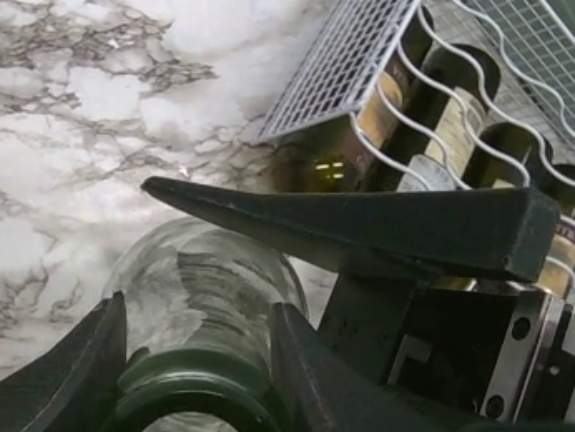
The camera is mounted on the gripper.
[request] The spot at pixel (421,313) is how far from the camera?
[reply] 19.3 cm.
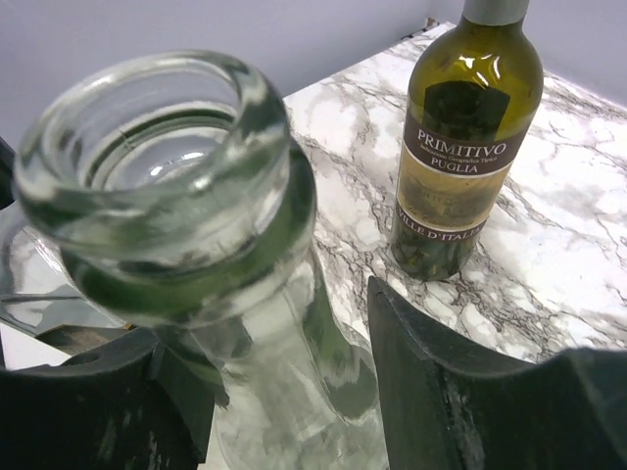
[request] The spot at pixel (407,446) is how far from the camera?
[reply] 8.6 cm.
